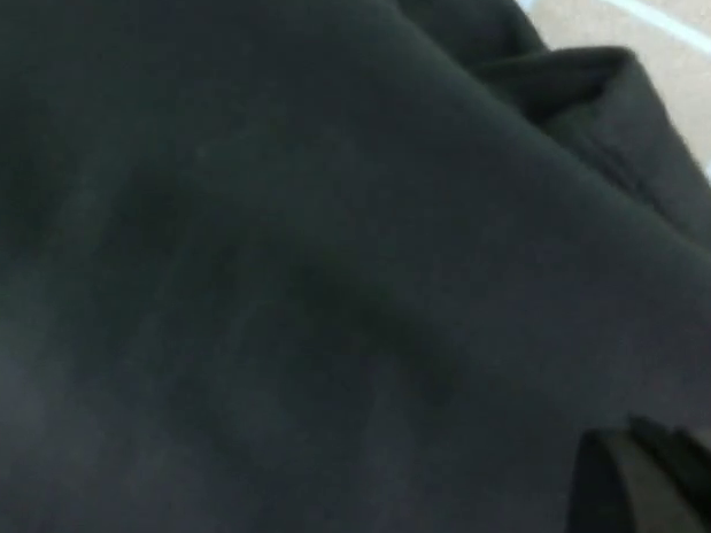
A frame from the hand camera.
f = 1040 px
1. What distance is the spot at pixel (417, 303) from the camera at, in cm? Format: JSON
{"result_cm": 19.7}
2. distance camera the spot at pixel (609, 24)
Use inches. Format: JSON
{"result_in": 8.6}
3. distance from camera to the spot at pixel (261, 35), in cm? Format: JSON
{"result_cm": 19.9}
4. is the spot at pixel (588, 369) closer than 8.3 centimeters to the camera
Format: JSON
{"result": false}
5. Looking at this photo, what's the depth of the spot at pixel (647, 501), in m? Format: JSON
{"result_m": 0.097}
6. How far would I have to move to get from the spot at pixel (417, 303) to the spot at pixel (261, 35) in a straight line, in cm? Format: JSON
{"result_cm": 6.0}
